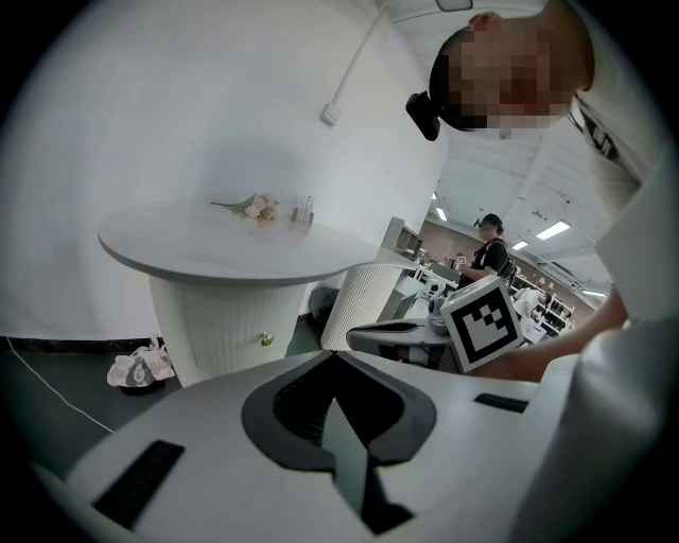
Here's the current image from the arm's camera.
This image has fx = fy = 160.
[INFO] the spot at (403, 214)/the spot at (372, 305) farther from lens: spot at (403, 214)
[INFO] proximity winner the small holder vs the spot at (424, 140): small holder
